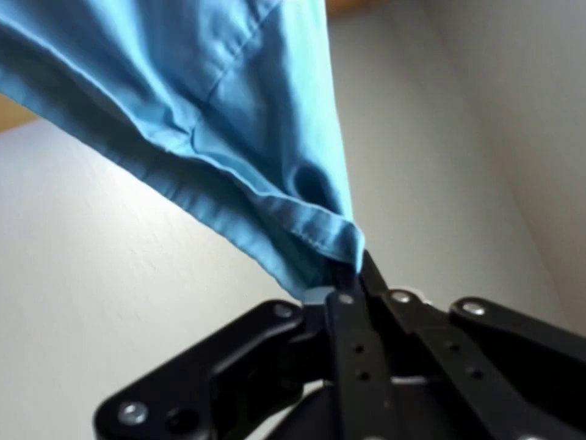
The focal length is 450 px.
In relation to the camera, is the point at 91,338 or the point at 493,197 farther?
the point at 493,197

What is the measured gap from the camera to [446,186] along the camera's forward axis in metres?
0.602

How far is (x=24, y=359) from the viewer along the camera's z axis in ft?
1.421

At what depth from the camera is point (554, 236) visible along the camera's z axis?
0.592m

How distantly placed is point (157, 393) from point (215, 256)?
1.374ft

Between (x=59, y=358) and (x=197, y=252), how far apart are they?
174 millimetres

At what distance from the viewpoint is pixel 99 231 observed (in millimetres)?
479

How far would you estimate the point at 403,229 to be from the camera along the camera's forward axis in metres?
0.574

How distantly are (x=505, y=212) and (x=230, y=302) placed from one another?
38.9 cm

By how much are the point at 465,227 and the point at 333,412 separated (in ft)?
1.834

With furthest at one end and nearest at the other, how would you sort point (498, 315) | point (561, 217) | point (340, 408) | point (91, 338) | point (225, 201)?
1. point (561, 217)
2. point (91, 338)
3. point (225, 201)
4. point (498, 315)
5. point (340, 408)

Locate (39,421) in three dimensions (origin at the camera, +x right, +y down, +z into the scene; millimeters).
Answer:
(-247, 197, 425)

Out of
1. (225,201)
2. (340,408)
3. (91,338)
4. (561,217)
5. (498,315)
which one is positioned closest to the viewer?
(340,408)

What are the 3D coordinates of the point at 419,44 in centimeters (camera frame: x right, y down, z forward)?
(17.6, -24.5, 63.9)

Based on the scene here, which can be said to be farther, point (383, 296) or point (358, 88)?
point (358, 88)

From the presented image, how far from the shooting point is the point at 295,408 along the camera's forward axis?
90 mm

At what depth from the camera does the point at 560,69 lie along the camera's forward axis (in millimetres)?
519

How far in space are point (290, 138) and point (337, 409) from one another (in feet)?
0.299

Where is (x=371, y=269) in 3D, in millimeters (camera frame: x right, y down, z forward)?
(26, 16, 149)

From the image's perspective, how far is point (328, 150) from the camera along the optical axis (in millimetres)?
149

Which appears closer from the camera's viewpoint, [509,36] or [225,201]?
[225,201]

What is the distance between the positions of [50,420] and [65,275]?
0.465 feet

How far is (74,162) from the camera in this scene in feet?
1.601
